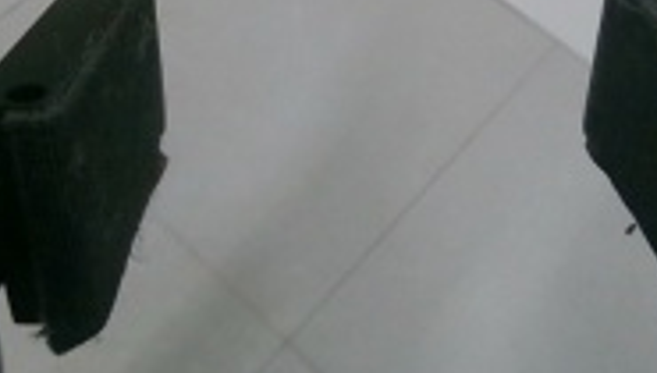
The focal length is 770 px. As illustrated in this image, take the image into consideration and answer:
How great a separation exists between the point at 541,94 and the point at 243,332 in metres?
0.082

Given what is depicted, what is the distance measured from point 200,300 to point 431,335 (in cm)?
4.2

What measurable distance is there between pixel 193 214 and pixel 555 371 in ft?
0.238

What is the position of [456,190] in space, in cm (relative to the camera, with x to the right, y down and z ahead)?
(2.6, 0.0, 15.7)

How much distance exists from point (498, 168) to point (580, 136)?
0.069ft

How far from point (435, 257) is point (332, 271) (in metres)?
0.020

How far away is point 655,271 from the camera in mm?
155

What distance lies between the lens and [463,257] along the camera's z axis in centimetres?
15.1

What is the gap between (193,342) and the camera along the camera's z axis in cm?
13.9

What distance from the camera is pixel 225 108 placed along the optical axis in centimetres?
15.8

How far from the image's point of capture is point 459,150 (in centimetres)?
16.1

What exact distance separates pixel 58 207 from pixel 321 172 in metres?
0.085

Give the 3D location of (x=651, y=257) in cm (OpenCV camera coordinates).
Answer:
(6.4, 1.4, 15.6)

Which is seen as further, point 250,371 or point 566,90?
point 566,90

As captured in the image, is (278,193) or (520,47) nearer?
(278,193)

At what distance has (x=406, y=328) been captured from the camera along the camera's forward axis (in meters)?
0.144

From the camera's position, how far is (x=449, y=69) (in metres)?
0.169

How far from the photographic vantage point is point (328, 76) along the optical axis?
0.164 metres

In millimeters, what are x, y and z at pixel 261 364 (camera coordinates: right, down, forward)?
(-12, 31, 139)

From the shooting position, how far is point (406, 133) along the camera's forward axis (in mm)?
161
